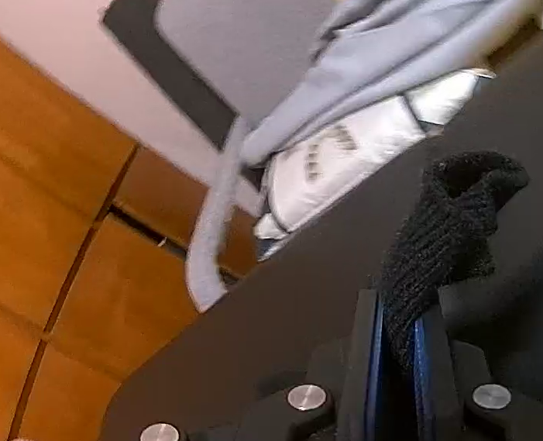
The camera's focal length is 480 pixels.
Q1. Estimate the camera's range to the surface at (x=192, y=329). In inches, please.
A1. 25.5 inches

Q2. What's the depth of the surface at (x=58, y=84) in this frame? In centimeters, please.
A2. 143.5 centimeters

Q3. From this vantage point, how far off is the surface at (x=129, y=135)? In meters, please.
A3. 1.544 meters

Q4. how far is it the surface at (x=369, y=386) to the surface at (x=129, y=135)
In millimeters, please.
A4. 1574 millimeters

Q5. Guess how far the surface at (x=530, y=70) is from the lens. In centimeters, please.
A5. 30.4 centimeters

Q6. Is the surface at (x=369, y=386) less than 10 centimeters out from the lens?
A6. Yes

